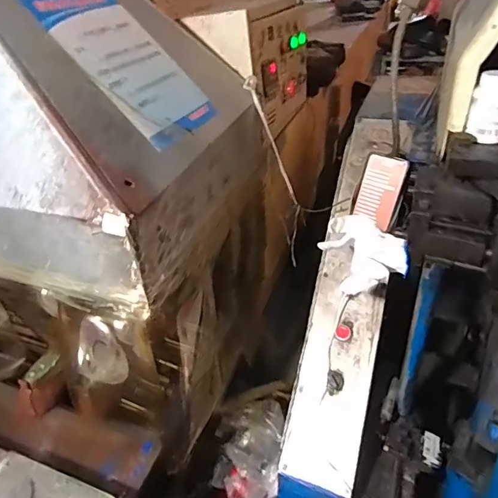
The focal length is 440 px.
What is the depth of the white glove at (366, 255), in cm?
70.1
